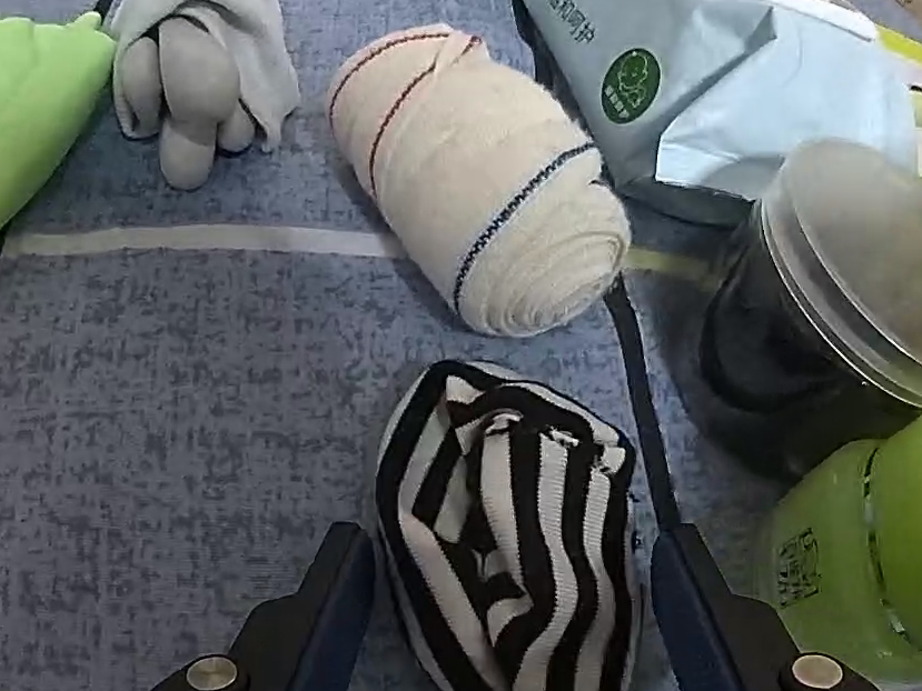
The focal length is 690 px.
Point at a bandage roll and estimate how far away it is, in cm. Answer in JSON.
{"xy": [478, 178], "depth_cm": 13.4}
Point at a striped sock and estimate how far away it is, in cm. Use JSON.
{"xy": [512, 567], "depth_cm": 10.8}
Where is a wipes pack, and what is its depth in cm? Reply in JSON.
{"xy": [690, 44], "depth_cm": 16.9}
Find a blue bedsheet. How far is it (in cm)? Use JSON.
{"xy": [122, 400], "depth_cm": 12.7}
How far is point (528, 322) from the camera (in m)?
0.145
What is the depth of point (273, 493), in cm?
12.7
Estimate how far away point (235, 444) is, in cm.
13.0
